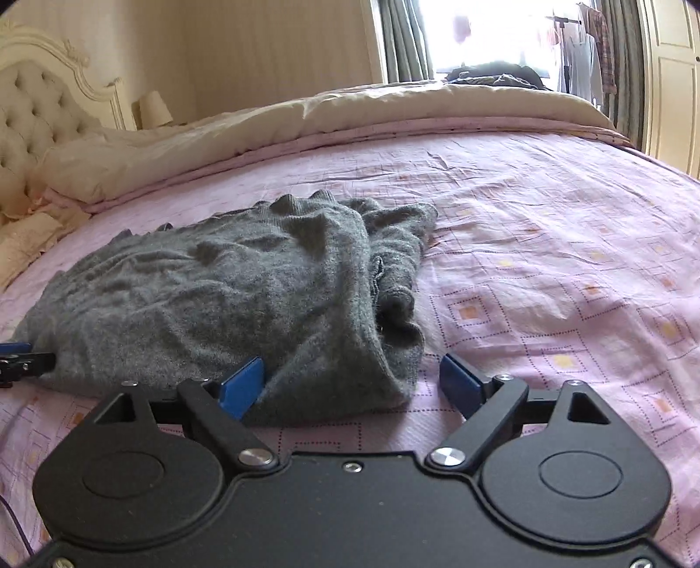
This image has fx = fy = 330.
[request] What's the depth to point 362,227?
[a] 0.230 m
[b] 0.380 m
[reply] a
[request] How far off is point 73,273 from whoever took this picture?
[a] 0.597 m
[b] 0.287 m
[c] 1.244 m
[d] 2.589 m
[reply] b
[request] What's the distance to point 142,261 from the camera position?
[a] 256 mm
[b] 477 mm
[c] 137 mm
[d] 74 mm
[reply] a
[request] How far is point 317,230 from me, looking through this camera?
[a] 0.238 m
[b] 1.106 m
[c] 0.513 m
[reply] a
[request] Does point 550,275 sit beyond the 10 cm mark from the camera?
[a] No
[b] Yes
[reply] b
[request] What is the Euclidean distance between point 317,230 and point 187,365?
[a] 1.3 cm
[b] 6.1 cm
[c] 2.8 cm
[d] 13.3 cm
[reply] d
